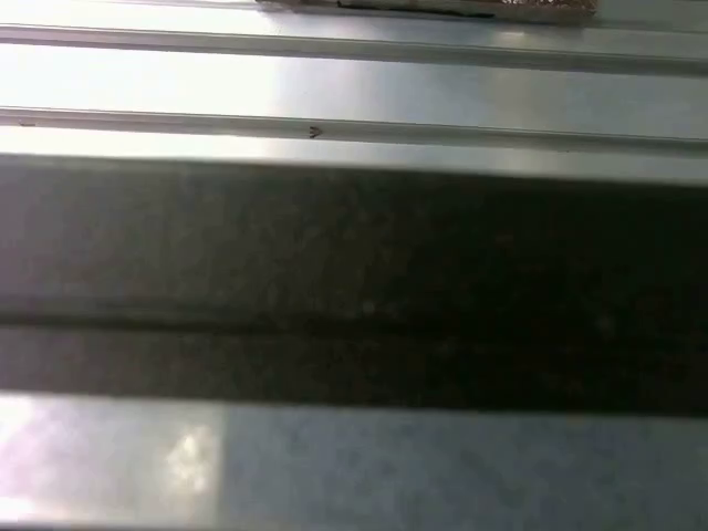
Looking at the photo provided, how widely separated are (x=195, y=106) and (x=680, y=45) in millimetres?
230

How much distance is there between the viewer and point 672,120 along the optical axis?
0.202 m

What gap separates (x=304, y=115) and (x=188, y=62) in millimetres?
60

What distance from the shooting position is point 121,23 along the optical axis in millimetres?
204

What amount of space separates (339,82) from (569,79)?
0.353ft

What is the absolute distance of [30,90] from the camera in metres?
0.200

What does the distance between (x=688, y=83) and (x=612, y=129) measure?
0.044 metres

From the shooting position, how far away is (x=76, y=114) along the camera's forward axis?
0.201 m

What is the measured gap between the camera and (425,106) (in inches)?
7.94

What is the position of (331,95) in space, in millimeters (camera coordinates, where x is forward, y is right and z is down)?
(202, -9, -81)

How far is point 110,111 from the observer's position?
0.657ft

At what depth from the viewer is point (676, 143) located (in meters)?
0.201

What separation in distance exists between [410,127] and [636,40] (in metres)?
0.116

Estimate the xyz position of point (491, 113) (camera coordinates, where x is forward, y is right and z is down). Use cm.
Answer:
(20.2, 6.5, -7.2)

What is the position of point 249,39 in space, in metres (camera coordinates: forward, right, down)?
(0.204, -0.048, -0.108)

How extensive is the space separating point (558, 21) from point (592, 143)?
0.194ft

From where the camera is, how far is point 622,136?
0.198 meters

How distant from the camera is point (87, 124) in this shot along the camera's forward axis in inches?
7.93
